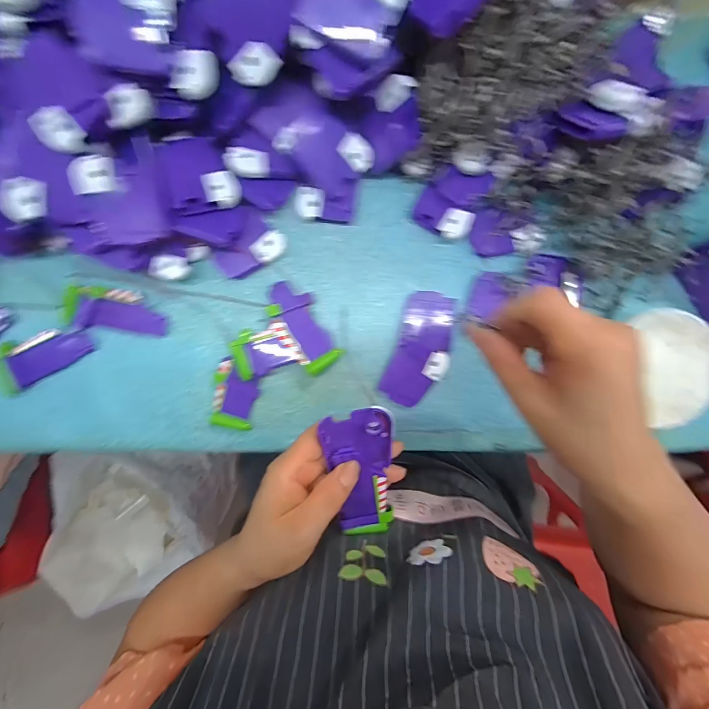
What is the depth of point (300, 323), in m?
0.312
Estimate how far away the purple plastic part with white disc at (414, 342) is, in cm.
32.4
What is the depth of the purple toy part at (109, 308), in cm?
30.8
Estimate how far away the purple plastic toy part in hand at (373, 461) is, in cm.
25.7
